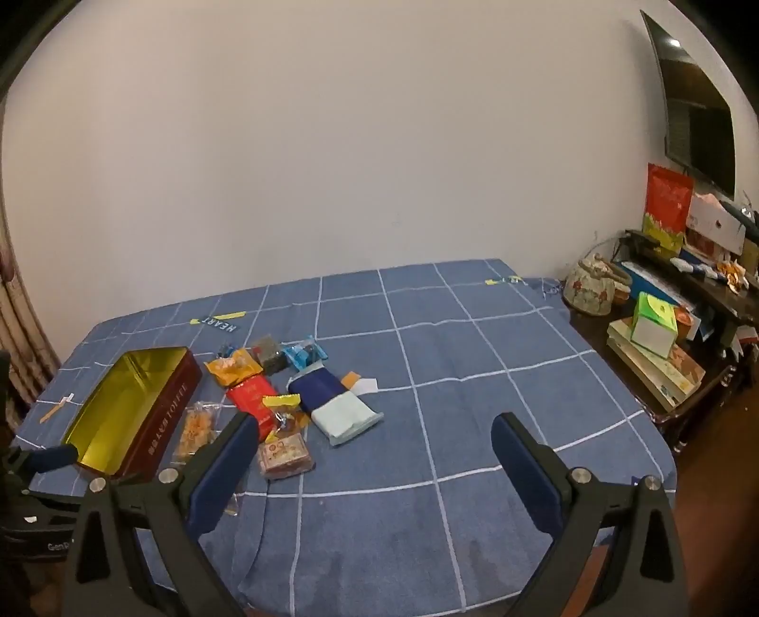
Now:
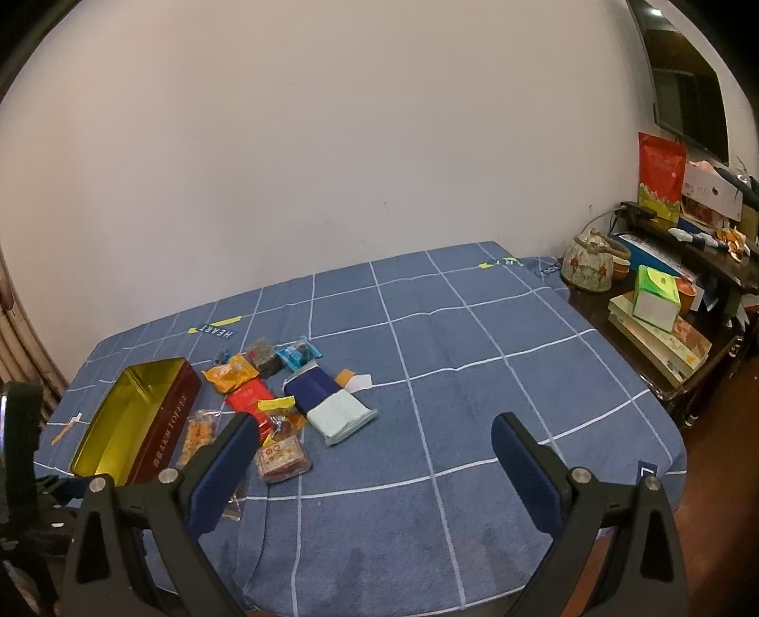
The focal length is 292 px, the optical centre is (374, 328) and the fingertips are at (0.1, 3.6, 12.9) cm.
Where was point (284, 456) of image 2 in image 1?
[288, 453]
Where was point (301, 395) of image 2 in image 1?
[306, 394]
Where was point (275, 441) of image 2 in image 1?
[279, 438]
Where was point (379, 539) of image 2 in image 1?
[381, 541]
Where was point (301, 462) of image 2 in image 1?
[304, 460]
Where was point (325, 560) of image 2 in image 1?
[325, 560]
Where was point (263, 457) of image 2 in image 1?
[266, 453]
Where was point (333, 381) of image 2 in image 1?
[339, 383]
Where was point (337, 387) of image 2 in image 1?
[343, 388]
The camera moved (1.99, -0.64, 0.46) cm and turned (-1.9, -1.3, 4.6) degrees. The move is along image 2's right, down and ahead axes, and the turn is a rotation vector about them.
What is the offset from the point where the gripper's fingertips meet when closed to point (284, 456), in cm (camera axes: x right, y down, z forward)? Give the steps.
Match in image 1: (288, 453)
Lens distortion: too large to triangulate
Estimated depth ≈ 25.3 cm
Right of the camera ≈ -8.6 cm
Down from the camera ≈ 12.3 cm
Offset = (right, down, depth) - fingertips = (-8.6, 12.3, 25.3) - (0.1, 3.6, 12.9) = (-8.7, 8.7, 12.4) cm
Would closing now pinch that exact spot? no
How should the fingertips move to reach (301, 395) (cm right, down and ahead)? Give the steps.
Match in image 1: (306, 394)
Lens distortion: too large to triangulate
Estimated depth ≈ 32.8 cm
Right of the camera ≈ -8.5 cm
Down from the camera ≈ 7.9 cm
Offset = (right, down, depth) - fingertips = (-8.5, 7.9, 32.8) - (0.1, 3.6, 12.9) = (-8.6, 4.3, 19.9) cm
Would closing now pinch that exact spot? no
